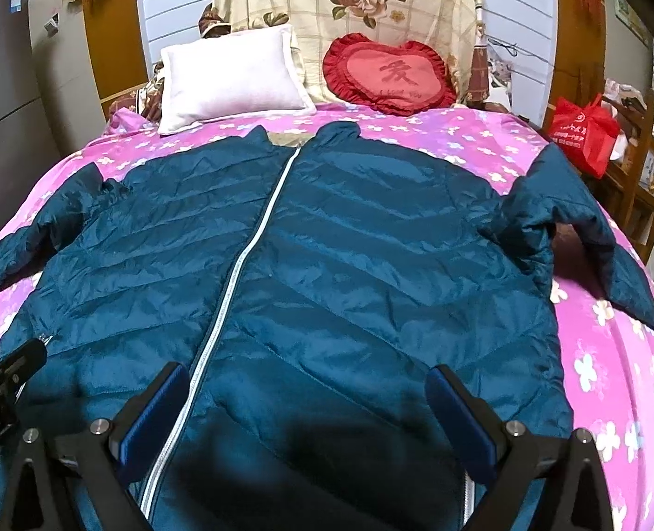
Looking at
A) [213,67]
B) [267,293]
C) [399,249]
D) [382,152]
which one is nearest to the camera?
[267,293]

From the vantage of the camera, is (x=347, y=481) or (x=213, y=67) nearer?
(x=347, y=481)

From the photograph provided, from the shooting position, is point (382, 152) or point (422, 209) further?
point (382, 152)

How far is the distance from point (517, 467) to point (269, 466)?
0.386 feet

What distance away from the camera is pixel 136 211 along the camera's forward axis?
29.4cm

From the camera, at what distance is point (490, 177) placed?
1.400 feet

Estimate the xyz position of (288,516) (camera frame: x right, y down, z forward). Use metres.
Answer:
(-0.016, 0.121, 0.097)

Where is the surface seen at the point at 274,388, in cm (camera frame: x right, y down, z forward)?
(-2.9, 7.0, 15.0)

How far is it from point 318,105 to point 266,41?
27.4 cm

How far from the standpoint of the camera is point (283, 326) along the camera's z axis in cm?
18.1

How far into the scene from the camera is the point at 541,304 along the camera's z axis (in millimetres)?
187

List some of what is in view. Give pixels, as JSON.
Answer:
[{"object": "red bag", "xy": [583, 129]}]

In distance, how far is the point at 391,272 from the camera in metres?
0.218

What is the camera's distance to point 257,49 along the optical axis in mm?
638

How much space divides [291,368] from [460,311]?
0.127 meters

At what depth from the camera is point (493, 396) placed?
145mm

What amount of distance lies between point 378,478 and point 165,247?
0.861 ft

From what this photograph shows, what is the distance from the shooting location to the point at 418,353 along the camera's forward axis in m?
0.170
